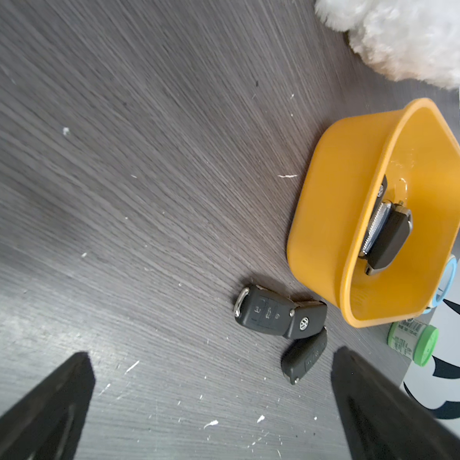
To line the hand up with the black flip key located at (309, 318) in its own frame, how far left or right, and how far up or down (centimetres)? The gripper should go 10cm to the right and 10cm down.
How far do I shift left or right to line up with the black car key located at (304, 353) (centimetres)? My estimate is 10cm to the right.
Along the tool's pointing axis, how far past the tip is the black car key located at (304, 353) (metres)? 0.11m.
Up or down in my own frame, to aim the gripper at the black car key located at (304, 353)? To aim directly at the black car key located at (304, 353), the end effector must shift, in its own frame, down.
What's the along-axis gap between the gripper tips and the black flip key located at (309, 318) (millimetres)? Approx. 122mm.
